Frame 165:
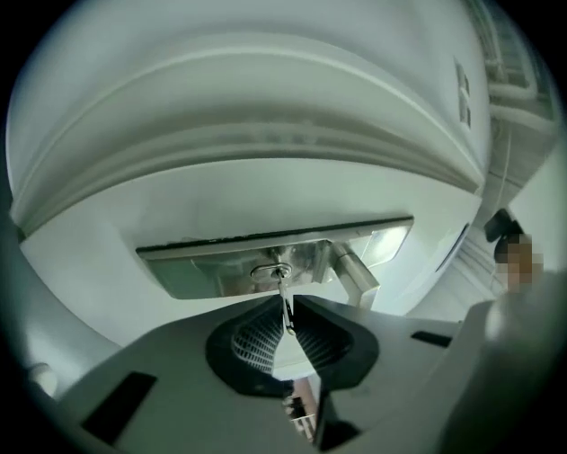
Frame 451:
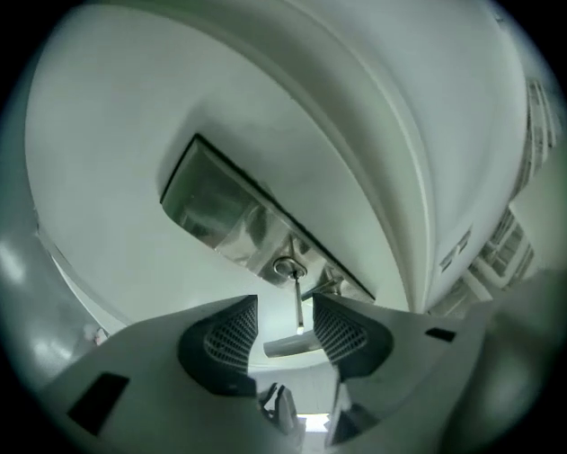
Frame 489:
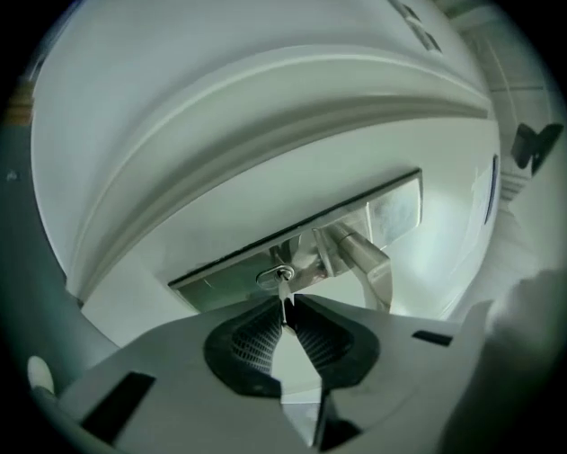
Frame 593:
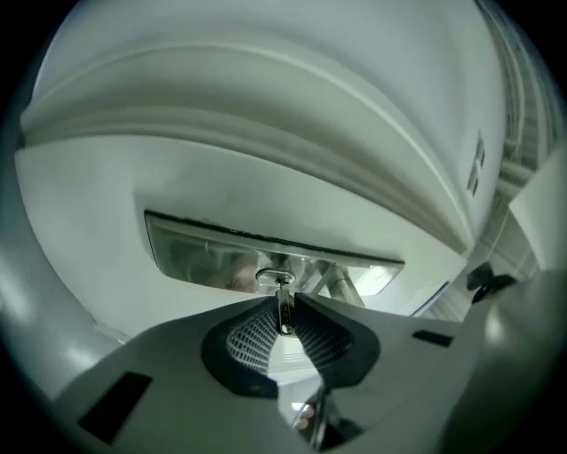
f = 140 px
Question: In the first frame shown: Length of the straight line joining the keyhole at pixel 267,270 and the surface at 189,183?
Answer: As the crow flies, the keyhole at pixel 267,270 to the surface at 189,183 is 3.8 inches.

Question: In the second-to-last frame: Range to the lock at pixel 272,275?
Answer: The distance between the camera and the lock at pixel 272,275 comes out to 5.1 inches.

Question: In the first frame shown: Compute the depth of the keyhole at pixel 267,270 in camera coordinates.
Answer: The range from the camera to the keyhole at pixel 267,270 is 4.9 inches.

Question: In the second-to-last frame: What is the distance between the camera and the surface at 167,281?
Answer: The camera sees the surface at 167,281 at a depth of 4.8 inches.

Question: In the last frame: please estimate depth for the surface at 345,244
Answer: The photo places the surface at 345,244 at a depth of 5.1 inches.

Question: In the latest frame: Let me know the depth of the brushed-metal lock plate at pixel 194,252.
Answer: The brushed-metal lock plate at pixel 194,252 is at a depth of 3.9 inches.

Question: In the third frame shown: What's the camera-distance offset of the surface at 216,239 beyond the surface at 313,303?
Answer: With the surface at 313,303 set to zero depth, the surface at 216,239 sits at 1.1 inches.

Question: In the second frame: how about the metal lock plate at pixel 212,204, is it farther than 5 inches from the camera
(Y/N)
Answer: N

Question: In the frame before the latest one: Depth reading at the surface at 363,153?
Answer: The distance between the lens and the surface at 363,153 is 3.8 inches.

